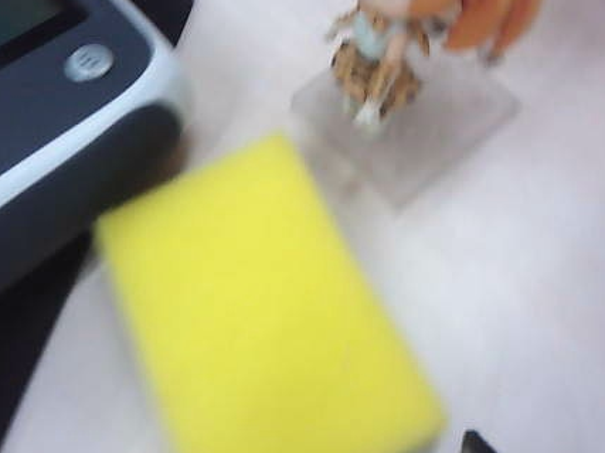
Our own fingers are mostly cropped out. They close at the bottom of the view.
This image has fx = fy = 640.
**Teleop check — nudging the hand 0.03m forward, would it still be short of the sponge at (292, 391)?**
yes

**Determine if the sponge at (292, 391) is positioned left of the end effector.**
no

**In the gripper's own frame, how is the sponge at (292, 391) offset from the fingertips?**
0.014m to the right, 0.055m down and 0.058m forward

